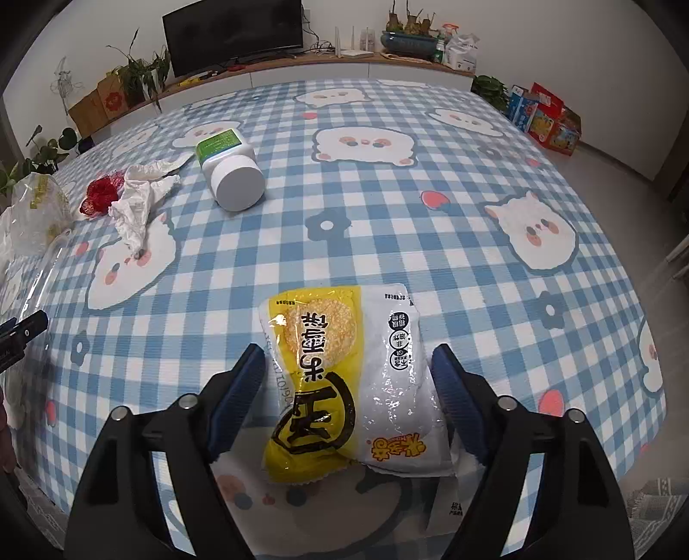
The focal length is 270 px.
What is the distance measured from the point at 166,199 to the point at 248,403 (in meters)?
0.207

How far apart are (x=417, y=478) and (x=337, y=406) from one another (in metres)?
0.055

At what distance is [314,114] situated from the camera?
0.904 ft

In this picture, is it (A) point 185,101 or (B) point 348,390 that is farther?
(A) point 185,101

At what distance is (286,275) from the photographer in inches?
6.01

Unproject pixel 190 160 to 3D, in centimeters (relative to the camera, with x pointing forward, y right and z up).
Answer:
(22.7, -17.3, 13.0)

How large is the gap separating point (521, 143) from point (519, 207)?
17.1cm

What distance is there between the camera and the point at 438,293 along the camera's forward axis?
5.84 inches

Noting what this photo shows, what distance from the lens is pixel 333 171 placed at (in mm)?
207

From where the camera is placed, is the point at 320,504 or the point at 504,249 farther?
the point at 504,249

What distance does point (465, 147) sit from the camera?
246 mm

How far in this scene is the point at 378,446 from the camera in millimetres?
93

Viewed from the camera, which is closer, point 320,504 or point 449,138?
point 320,504

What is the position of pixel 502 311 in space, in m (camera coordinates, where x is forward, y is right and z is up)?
(0.143, 0.092, -0.019)

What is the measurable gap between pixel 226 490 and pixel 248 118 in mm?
371

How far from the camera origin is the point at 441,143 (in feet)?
0.804

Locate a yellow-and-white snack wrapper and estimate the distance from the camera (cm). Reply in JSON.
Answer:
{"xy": [345, 384], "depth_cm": 10.6}

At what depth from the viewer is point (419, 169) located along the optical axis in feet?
0.702
